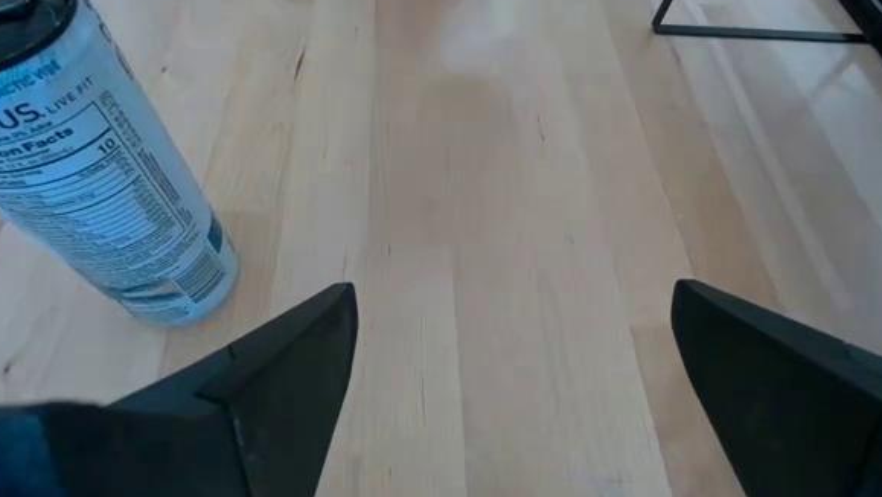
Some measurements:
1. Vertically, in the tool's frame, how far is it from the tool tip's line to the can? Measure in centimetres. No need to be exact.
up 2 cm
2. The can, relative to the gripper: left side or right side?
left
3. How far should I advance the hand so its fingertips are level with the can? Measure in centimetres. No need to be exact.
5 cm
